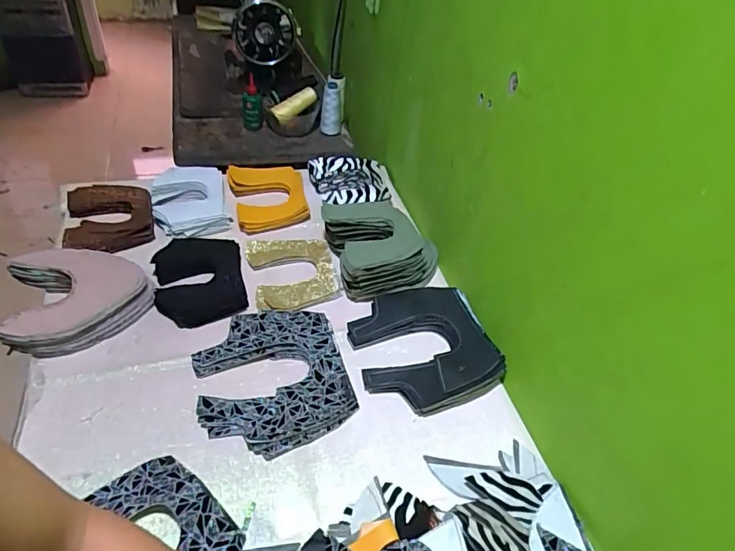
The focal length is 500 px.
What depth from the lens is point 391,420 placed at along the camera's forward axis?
642mm

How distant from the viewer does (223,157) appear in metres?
1.109

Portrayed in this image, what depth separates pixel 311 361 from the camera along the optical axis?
2.175 feet

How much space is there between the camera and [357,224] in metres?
0.832

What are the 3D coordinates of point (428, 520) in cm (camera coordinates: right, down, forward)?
(6.3, 25.2, 51.6)

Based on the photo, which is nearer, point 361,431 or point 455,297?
point 361,431

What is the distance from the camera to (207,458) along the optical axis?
0.580 meters

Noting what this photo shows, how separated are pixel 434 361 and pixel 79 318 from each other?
47.4 cm

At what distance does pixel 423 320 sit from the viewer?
0.748 m

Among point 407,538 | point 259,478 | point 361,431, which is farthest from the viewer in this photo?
point 361,431

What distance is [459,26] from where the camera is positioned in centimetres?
73.1

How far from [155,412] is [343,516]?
0.847ft

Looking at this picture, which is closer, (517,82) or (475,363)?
(517,82)

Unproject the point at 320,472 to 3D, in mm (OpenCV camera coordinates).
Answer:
(-54, 228, 579)

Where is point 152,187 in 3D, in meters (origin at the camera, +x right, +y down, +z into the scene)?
(-0.392, -0.160, 0.908)

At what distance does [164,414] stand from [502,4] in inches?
27.30

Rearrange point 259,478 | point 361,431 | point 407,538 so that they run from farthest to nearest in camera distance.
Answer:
point 361,431 → point 259,478 → point 407,538

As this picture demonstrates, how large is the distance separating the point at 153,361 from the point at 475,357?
43.4cm

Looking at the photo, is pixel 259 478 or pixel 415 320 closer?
pixel 259 478

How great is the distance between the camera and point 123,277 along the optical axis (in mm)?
697

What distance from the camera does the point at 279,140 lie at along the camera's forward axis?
1143mm

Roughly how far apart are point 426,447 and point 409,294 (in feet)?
0.807

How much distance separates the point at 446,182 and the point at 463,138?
0.103 m
